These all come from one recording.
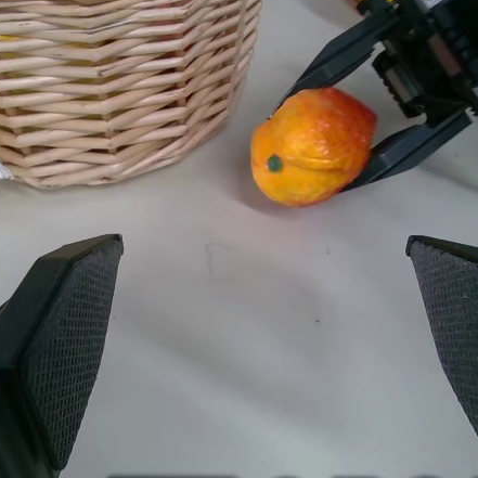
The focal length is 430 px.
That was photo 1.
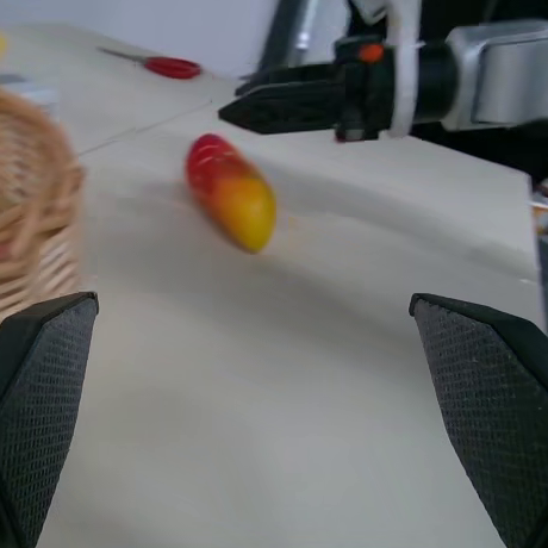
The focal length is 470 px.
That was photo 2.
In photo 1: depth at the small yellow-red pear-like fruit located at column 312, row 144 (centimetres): 17
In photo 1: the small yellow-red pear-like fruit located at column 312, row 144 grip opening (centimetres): 5
